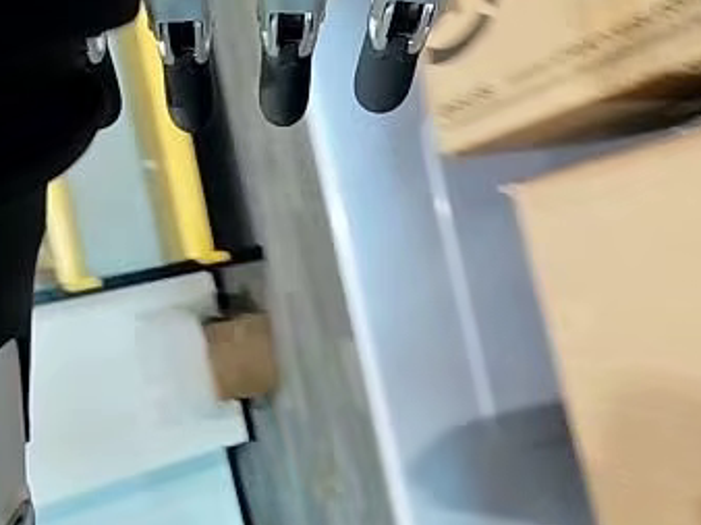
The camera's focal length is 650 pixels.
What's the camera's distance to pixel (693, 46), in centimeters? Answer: Approx. 33.2 cm
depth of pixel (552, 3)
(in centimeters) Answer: Approx. 37.3 cm
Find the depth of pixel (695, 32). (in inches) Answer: Approx. 13.0 in
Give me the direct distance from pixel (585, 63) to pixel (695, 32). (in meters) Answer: Approx. 0.055 m
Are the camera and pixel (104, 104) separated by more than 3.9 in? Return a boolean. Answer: False
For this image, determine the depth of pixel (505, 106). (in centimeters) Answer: Approx. 41.8 cm
